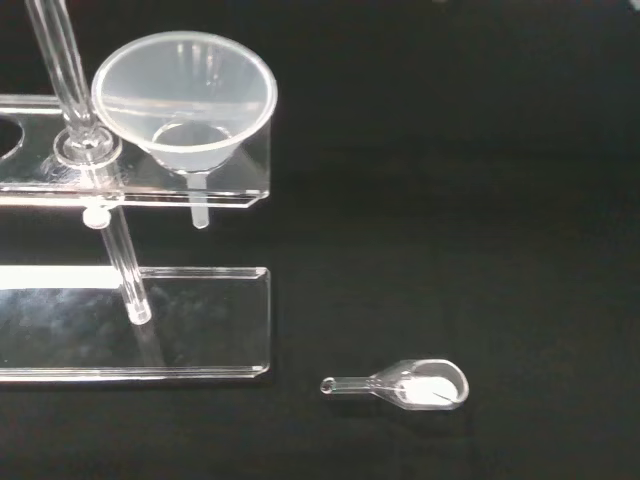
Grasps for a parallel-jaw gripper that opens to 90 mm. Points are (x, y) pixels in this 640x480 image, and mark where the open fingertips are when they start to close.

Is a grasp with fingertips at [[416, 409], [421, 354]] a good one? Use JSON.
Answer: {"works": true}

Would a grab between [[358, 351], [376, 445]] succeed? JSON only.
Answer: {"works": false, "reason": "slips"}

